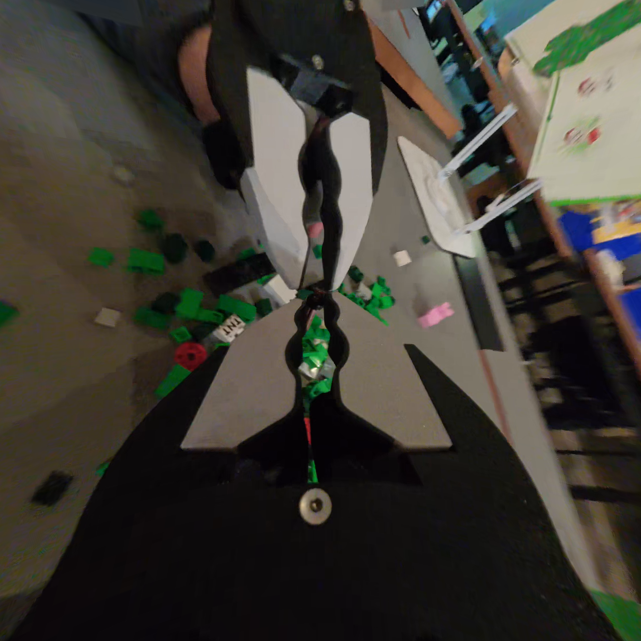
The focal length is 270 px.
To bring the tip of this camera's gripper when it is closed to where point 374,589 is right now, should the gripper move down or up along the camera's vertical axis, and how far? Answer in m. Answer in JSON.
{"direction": "down", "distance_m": 0.050}

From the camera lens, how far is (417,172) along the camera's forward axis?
1.537 ft

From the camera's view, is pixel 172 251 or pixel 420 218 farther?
pixel 420 218

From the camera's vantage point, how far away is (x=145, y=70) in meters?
0.18

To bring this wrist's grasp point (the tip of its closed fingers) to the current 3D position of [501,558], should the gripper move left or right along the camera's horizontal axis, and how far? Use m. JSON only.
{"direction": "right", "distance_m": 0.030}

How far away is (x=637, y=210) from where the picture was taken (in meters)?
0.29

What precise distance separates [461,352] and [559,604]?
356 mm

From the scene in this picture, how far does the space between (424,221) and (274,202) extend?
0.37m

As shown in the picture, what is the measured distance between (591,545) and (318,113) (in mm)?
3752

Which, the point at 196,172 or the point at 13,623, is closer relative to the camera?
the point at 13,623

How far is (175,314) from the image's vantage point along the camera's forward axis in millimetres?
154

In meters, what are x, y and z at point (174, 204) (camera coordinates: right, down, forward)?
(-0.095, -0.075, 0.175)

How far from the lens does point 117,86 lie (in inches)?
7.02

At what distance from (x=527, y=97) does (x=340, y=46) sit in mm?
398

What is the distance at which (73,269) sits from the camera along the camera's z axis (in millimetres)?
132

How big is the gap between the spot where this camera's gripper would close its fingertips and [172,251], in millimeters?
89

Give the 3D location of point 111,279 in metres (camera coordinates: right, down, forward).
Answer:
(-0.109, -0.021, 0.140)

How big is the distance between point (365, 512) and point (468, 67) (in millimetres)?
2793

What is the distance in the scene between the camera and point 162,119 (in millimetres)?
191

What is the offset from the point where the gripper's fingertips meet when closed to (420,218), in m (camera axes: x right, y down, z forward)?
(0.157, -0.150, 0.276)

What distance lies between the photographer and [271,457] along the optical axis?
0.07 metres

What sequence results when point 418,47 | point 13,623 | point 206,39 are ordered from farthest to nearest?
1. point 418,47
2. point 206,39
3. point 13,623

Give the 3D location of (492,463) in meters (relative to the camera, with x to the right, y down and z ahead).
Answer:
(0.039, 0.032, 0.060)

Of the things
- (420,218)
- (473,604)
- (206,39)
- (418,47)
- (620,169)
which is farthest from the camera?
(418,47)

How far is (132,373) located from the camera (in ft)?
0.43

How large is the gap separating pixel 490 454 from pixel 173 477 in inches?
2.79
